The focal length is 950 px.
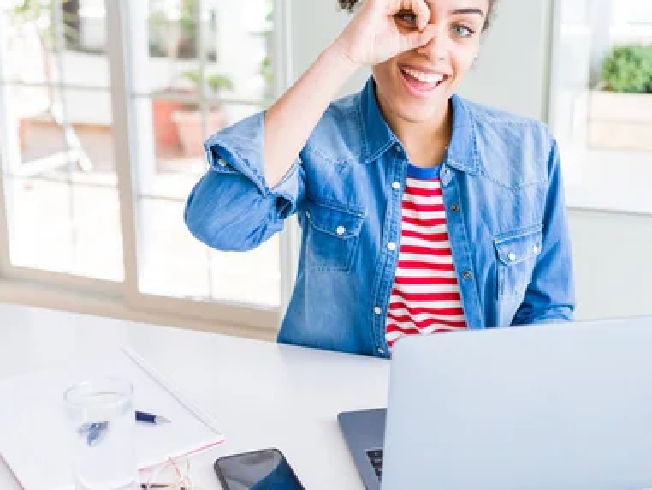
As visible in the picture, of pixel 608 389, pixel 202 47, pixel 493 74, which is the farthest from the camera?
pixel 202 47

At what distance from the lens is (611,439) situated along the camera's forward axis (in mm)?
1025

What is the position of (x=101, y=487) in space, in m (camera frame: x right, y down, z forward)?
(-0.24, 0.26, 1.02)

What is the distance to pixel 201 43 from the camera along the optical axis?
3.23 meters

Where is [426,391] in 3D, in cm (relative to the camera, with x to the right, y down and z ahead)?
(10, 15, 94)

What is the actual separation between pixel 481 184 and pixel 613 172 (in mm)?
1120

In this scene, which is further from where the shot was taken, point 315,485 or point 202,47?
point 202,47

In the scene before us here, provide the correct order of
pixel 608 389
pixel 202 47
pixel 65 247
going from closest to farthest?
pixel 608 389, pixel 202 47, pixel 65 247

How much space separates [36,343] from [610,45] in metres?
2.08

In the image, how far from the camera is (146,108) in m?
3.35

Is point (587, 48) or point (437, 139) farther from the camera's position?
point (587, 48)

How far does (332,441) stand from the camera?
1180 mm

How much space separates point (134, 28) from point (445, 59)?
2087mm

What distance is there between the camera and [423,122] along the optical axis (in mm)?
1519

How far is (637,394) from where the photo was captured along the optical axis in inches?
39.2

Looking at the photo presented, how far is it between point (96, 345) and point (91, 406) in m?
0.42

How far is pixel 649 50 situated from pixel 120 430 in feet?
7.17

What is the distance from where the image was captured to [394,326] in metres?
1.50

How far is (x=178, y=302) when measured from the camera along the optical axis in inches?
135

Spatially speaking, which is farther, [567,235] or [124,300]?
[124,300]

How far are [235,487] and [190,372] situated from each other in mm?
325

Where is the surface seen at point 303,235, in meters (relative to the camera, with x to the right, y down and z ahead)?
(-0.04, -0.02, 1.57)

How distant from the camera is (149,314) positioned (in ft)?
11.5
